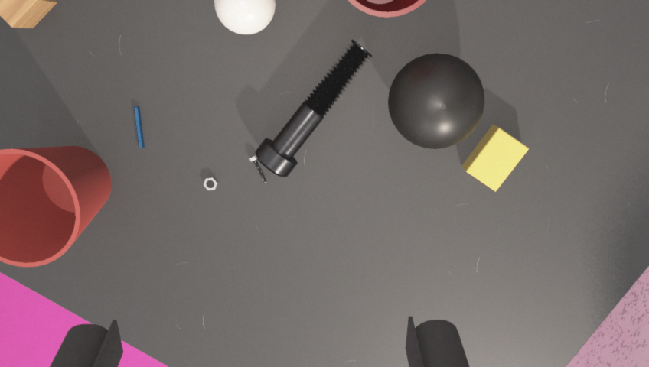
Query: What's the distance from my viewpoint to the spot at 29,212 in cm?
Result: Somewhere near 43.7 cm.
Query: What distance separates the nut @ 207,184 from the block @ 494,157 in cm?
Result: approx 22.3 cm
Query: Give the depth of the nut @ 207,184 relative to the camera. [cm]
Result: Close to 45.6 cm.
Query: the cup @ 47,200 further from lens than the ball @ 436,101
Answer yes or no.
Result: yes
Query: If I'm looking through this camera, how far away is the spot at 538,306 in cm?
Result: Roughly 47.3 cm.
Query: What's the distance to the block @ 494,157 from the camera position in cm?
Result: 42.7 cm from the camera.
